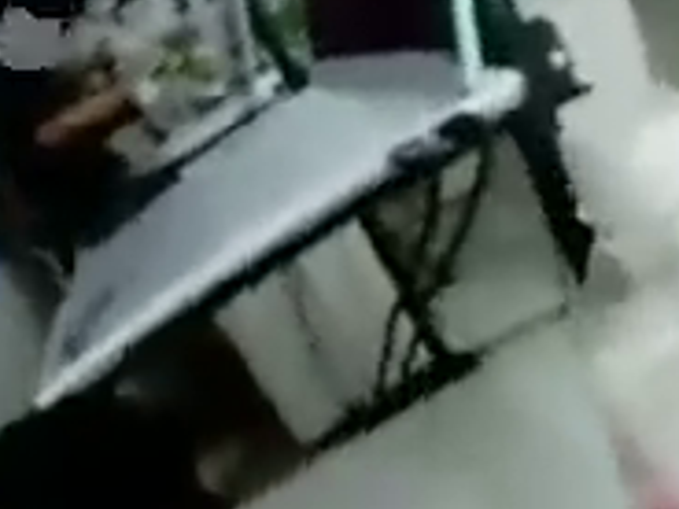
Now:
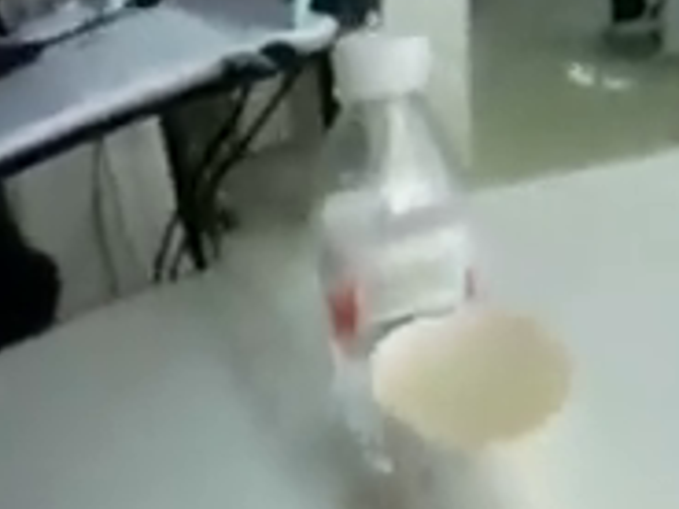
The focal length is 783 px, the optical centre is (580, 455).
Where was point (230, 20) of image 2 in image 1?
[391, 95]
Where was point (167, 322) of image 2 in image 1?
[408, 469]
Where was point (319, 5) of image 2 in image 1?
[491, 59]
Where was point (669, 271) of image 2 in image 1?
out of view
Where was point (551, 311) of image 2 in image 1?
out of view
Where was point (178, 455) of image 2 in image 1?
out of view
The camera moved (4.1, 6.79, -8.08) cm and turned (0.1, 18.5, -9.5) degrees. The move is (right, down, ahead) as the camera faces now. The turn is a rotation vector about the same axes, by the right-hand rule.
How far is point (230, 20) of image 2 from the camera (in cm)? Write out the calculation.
In image 1: (391, 95)
Lens distortion: too large to triangulate
Estimated depth ≈ 41.4 cm
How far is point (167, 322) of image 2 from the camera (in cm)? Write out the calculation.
In image 1: (408, 469)
Lens distortion: too large to triangulate
Estimated depth ≈ 41.3 cm
